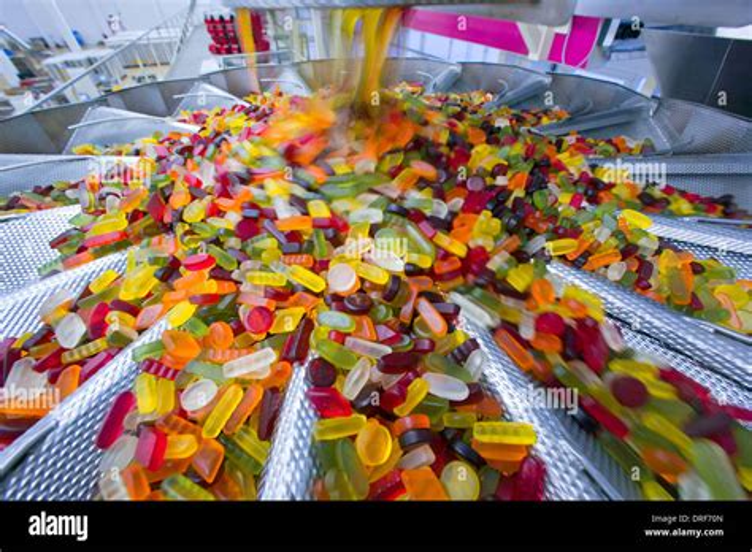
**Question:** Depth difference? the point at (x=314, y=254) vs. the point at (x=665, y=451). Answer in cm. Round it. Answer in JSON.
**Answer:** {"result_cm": 9}

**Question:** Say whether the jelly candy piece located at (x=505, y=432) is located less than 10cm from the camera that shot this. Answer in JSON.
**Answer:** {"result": false}

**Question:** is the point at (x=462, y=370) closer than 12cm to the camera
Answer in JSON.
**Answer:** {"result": false}

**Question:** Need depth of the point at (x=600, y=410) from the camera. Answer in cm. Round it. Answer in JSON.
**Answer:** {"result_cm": 21}

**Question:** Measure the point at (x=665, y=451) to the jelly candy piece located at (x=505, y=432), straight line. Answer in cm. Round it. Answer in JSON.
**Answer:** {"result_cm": 7}

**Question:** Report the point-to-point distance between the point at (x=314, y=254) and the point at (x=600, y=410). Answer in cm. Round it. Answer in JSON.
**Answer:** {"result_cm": 19}

